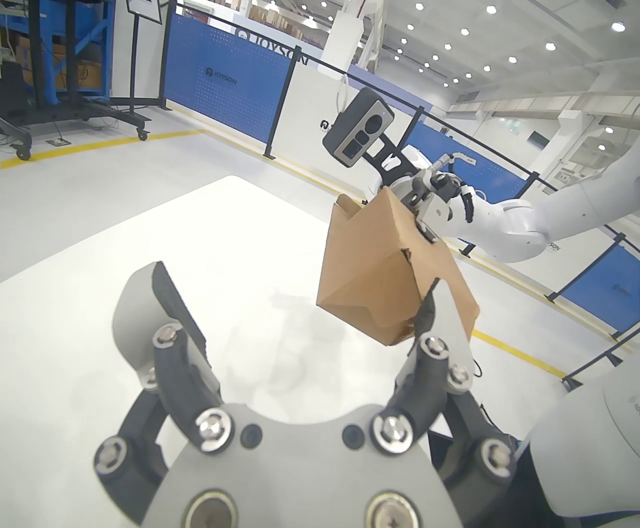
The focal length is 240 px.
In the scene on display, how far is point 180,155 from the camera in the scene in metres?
2.16

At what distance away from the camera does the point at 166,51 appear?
265.8 centimetres

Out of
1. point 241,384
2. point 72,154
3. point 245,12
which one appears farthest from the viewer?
point 245,12

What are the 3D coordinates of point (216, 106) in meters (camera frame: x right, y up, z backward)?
(-1.119, 2.026, -2.902)

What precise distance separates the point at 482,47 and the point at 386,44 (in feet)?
6.54

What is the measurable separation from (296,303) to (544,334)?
10.059ft

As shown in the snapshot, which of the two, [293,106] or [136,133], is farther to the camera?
[293,106]

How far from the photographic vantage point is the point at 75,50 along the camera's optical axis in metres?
1.68

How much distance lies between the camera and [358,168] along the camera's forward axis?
115.56 inches

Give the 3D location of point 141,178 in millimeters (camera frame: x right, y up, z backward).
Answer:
(-1152, 629, -1625)

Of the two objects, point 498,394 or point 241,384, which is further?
point 498,394

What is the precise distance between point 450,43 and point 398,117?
3.97 metres

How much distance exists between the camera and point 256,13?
365.9cm

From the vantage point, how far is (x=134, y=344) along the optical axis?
0.08 m

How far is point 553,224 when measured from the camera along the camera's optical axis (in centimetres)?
40.4

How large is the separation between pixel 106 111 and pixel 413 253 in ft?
9.06

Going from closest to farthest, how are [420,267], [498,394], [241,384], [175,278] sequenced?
[420,267] < [241,384] < [175,278] < [498,394]

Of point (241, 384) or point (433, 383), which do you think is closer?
point (433, 383)

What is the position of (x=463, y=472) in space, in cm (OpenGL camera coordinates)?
(4.2, -5.4, -5.8)

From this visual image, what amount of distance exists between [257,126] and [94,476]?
3.40 m

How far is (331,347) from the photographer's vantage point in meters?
0.40

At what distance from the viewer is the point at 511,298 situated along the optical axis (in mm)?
2627

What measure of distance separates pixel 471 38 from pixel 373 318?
657.3cm
